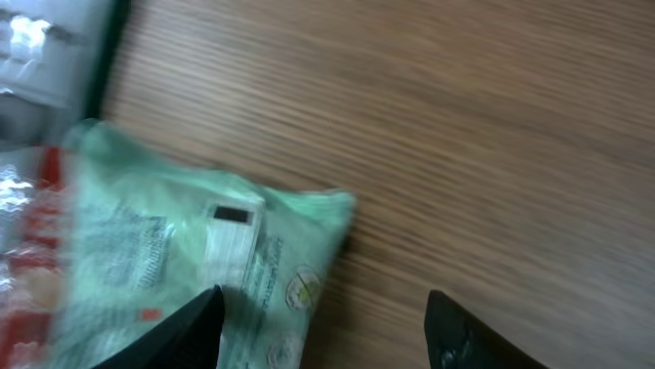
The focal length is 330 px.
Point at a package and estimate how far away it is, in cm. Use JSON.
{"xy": [160, 246], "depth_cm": 9.8}
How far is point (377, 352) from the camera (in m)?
0.117
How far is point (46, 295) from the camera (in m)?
0.117
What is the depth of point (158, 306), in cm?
9.9
